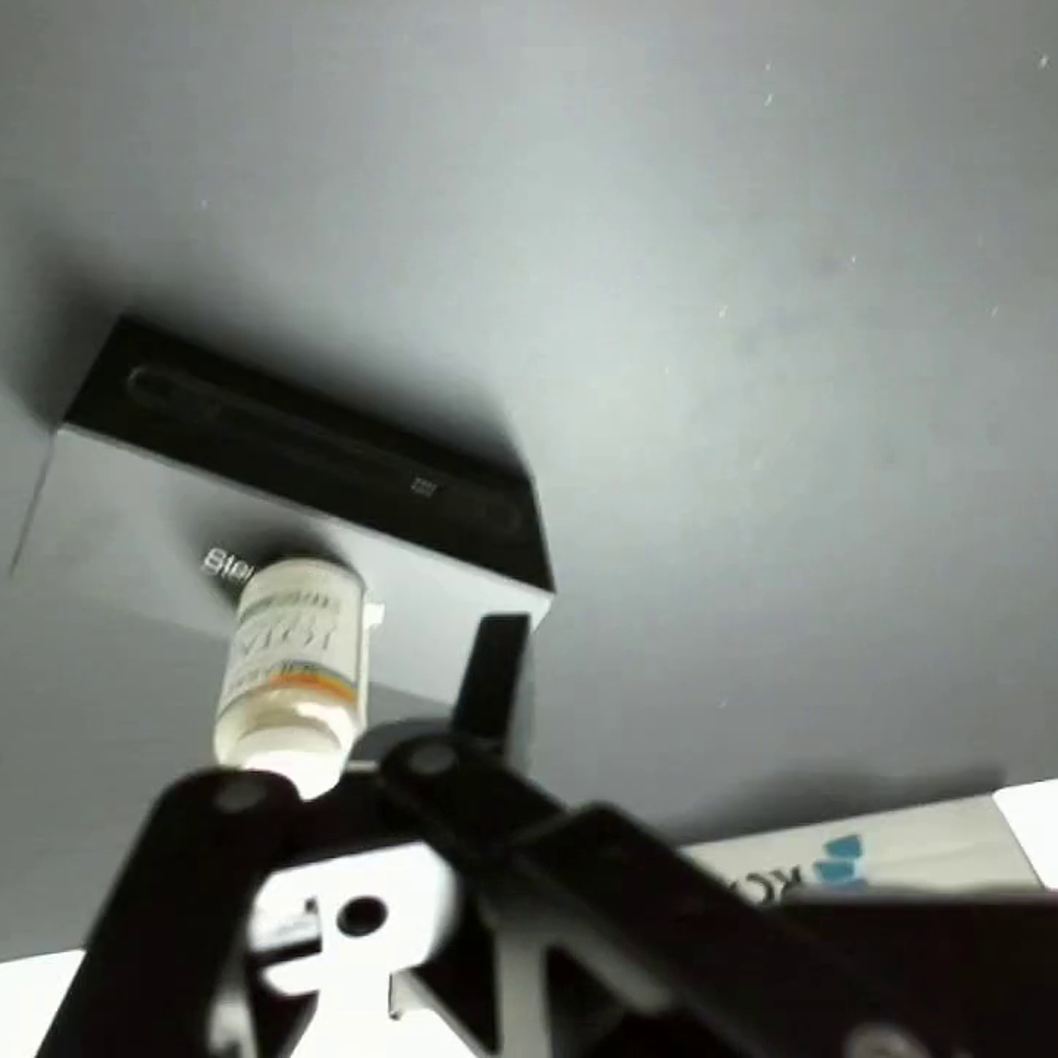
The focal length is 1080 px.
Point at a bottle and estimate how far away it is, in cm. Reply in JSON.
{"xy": [297, 663], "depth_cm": 37.3}
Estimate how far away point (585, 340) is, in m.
0.50
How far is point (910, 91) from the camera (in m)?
0.46
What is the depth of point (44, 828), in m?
0.63
